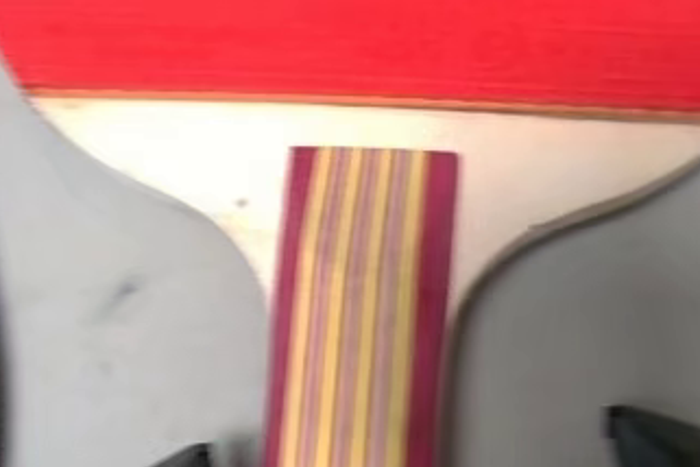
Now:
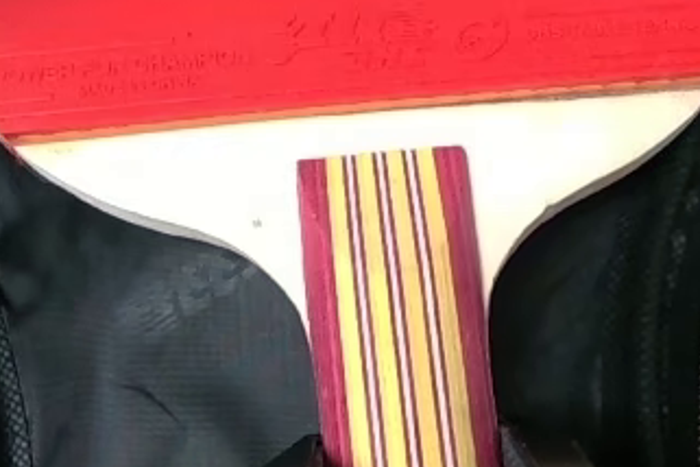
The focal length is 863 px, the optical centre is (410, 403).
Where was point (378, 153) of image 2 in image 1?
moved
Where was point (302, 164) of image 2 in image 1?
moved
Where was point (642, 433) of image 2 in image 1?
out of view
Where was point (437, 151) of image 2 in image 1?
moved
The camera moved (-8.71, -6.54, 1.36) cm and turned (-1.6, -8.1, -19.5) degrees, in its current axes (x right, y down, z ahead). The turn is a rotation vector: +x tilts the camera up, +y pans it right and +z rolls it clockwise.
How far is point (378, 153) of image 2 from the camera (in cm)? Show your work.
Match in image 1: it moved, so can't triangulate
Estimated depth ≈ 13.5 cm
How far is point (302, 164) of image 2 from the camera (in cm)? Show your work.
Match in image 1: it moved, so can't triangulate
Estimated depth ≈ 13.4 cm
